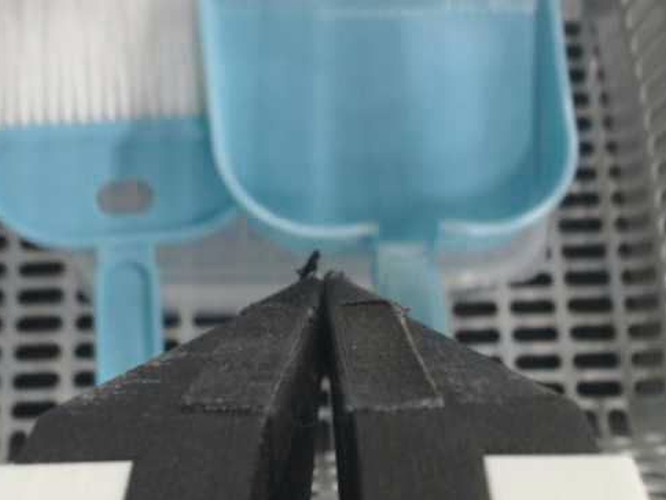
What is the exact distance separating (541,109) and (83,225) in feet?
0.652

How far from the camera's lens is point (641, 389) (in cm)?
41.9

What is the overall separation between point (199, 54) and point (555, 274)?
0.661 ft

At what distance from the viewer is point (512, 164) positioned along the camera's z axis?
367 mm

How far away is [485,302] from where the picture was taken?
43.5 centimetres

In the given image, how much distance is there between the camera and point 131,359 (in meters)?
0.347

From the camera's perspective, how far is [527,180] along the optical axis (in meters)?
0.359

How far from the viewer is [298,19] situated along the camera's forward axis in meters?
0.385

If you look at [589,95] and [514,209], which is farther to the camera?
[589,95]

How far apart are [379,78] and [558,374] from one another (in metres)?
0.165

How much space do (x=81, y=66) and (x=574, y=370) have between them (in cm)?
26.7

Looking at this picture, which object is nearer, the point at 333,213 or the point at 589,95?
the point at 333,213

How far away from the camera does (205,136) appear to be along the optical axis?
0.372 meters

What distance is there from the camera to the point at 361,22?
386mm

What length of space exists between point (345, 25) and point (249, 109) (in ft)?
0.191

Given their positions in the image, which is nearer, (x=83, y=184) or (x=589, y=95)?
(x=83, y=184)

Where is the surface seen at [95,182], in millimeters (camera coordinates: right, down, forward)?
(-100, -28, 367)

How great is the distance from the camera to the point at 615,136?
17.93 inches

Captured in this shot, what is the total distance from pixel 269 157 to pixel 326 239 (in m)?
0.056

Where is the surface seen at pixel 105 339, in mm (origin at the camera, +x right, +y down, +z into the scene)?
(-91, 36, 349)

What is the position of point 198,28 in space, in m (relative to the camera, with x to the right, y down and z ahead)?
(-0.059, -0.097, 0.385)
